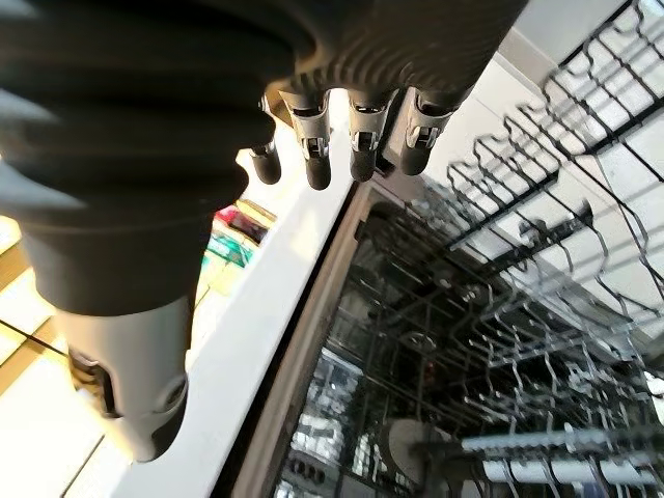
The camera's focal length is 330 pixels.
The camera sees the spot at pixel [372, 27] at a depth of 0.066 m.
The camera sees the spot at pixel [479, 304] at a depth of 0.446 m.
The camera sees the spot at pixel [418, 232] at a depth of 0.425 m.
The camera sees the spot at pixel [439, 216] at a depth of 0.402 m.
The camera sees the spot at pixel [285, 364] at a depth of 0.238 m.
